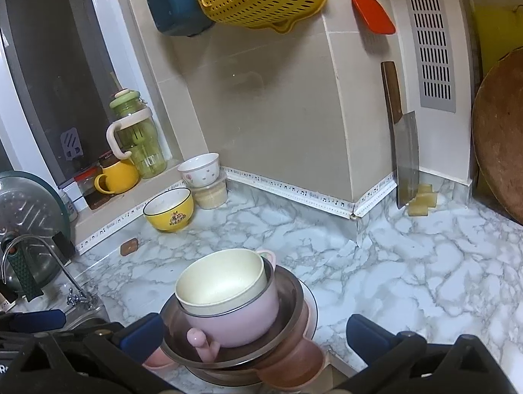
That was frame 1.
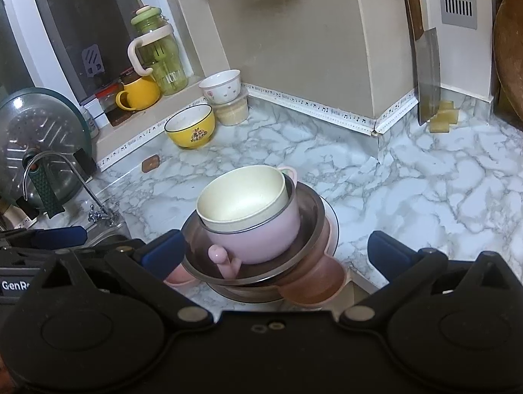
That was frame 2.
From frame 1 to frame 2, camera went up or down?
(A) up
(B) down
B
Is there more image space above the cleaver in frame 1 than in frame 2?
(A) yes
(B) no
A
